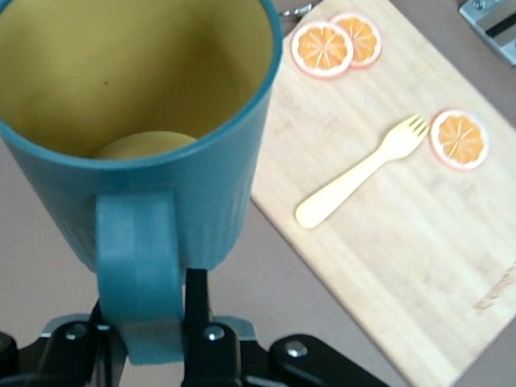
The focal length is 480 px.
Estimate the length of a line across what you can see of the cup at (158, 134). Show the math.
Physical size: about 7.4 cm
Opposite edges: (42, 204), (278, 63)
Apparent size = sqrt((278 - 42)^2 + (204 - 63)^2) = 275 px
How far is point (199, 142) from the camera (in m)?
0.112
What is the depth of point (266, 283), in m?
0.430
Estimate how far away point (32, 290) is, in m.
0.416
